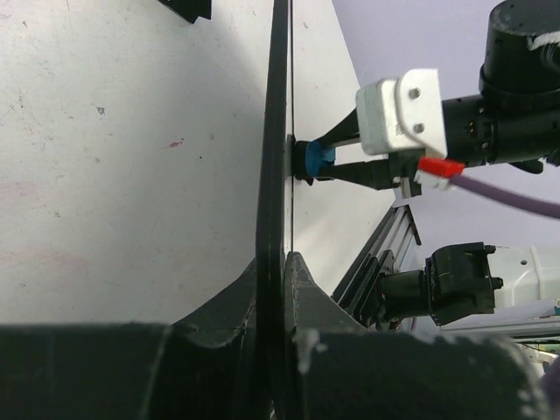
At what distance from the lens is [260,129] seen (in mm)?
369

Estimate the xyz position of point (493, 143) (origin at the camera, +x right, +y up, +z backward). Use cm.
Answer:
(15.6, 4.9, -27.0)

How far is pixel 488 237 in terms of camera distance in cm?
72.6

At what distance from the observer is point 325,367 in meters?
0.030

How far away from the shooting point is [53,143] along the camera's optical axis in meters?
0.195

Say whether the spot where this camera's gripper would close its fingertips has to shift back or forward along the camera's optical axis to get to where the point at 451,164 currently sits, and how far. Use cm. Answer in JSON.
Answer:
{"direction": "forward", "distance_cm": 4.9}

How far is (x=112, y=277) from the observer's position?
0.204m

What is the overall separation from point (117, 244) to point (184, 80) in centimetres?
14.3

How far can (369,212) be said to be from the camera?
1.923 ft

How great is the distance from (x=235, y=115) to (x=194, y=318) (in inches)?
10.88

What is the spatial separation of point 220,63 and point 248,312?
0.297 m

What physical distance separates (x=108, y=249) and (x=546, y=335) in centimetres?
82.0

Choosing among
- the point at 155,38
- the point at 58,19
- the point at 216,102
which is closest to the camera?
the point at 58,19

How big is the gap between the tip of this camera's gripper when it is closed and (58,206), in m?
0.119

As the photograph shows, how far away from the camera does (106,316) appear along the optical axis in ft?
0.645

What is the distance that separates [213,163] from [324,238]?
0.595 feet

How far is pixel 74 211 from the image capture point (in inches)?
7.72

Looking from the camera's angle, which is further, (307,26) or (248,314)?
(307,26)

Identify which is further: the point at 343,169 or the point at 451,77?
the point at 451,77

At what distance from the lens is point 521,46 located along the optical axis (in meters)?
0.223

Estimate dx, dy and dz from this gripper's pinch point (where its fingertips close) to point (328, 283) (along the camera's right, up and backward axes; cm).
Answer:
(5.2, -6.2, -26.3)

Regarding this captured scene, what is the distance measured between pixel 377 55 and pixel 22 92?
0.648 metres

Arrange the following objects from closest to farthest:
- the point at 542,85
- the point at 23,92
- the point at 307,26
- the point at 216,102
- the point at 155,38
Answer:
the point at 23,92 → the point at 542,85 → the point at 155,38 → the point at 216,102 → the point at 307,26

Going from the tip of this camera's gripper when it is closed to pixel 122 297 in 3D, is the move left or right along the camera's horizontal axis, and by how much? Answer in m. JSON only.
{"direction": "left", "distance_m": 0.086}

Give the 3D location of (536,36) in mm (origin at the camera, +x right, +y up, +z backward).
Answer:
(151, 102, -216)

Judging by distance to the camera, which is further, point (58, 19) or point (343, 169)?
point (343, 169)

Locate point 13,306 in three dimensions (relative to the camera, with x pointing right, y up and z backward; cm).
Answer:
(-11.3, -4.1, -16.4)
